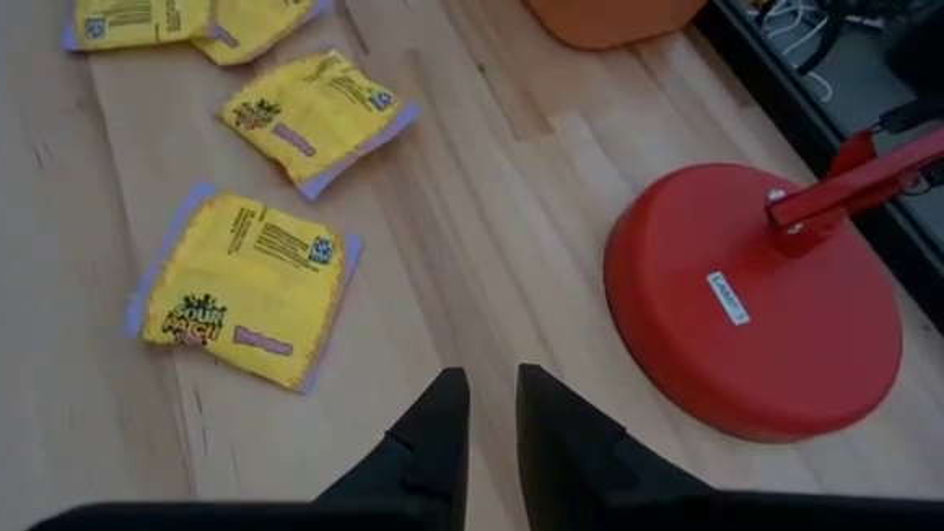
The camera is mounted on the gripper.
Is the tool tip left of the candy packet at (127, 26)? No.
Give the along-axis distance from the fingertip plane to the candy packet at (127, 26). About 212 millimetres.
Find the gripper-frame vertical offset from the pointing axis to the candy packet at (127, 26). Up 91 millimetres.
